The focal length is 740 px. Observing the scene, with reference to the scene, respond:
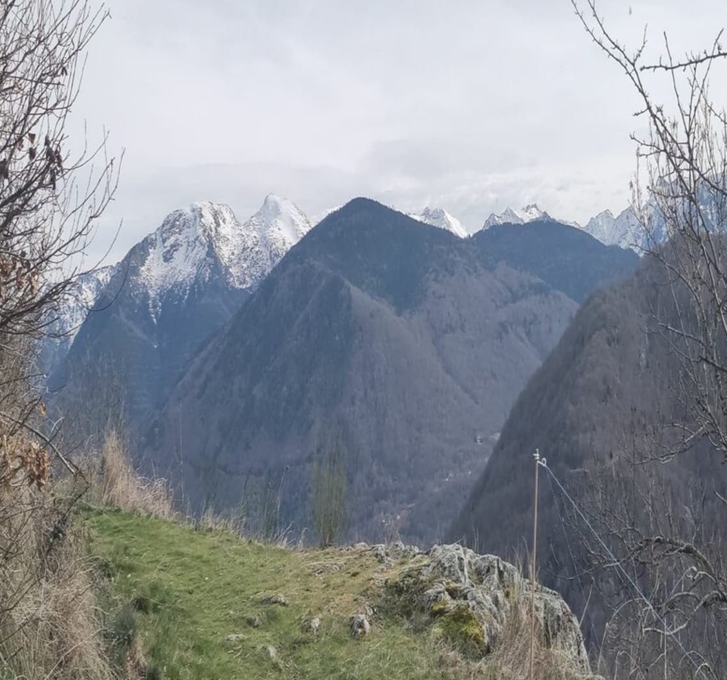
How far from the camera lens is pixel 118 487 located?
12935 millimetres

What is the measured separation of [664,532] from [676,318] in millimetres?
3298

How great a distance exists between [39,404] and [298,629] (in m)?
3.97

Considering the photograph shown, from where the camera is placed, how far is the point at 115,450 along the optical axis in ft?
44.7

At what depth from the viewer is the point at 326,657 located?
21.8ft

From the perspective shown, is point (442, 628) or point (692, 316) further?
point (692, 316)

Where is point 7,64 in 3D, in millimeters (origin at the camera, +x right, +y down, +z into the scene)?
(-1812, -1407, 3968)

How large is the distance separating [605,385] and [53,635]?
2458 inches

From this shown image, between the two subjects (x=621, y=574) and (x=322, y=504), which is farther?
(x=322, y=504)

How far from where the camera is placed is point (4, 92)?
394 cm

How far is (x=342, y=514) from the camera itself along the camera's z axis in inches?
940

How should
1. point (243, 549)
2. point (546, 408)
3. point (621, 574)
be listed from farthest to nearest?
point (546, 408)
point (243, 549)
point (621, 574)

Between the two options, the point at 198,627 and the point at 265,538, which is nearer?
the point at 198,627

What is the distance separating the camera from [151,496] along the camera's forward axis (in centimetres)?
1359

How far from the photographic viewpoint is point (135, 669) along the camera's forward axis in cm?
539

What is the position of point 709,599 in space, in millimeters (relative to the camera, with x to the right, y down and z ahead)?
(2518, 1885, 5168)

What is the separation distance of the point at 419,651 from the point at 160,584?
3.07 m

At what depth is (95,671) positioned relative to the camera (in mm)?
4447

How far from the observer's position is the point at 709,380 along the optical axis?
6.23 m

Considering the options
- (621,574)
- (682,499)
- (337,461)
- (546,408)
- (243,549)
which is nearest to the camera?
(621,574)

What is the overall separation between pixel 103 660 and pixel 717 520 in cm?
1857

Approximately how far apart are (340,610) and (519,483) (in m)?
58.5

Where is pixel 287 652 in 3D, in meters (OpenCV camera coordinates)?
(-0.70, 2.90, 6.84)
